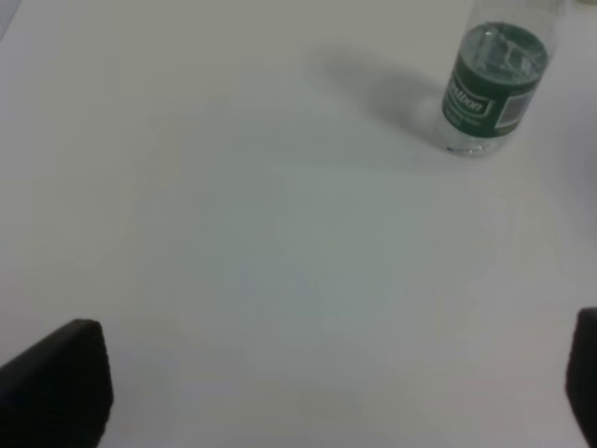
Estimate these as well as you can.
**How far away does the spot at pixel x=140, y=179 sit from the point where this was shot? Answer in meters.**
0.404 m

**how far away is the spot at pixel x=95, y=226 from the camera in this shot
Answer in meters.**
0.377 m

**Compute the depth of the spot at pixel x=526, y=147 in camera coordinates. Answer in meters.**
0.432 m

